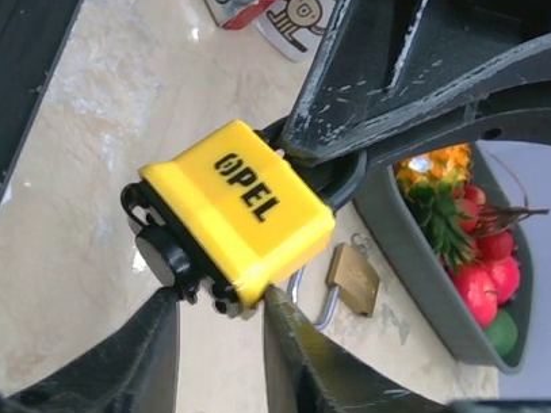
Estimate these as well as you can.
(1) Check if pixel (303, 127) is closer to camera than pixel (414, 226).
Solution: Yes.
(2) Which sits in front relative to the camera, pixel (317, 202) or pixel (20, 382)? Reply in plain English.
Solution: That's pixel (317, 202).
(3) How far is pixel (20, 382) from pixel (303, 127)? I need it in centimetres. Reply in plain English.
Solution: About 24.3 cm apart.
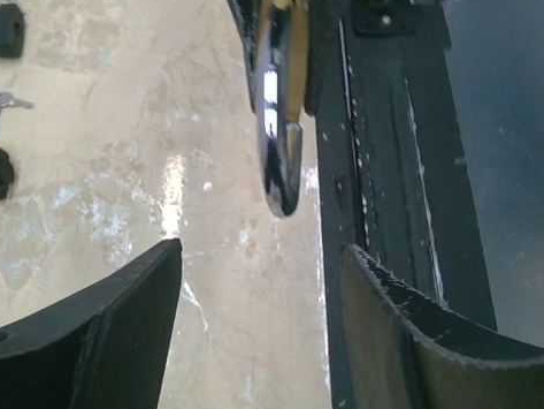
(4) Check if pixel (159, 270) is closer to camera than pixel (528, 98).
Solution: Yes.
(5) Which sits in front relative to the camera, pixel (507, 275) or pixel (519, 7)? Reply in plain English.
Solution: That's pixel (507, 275).
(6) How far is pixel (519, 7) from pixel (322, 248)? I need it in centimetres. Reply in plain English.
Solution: About 39.9 cm apart.
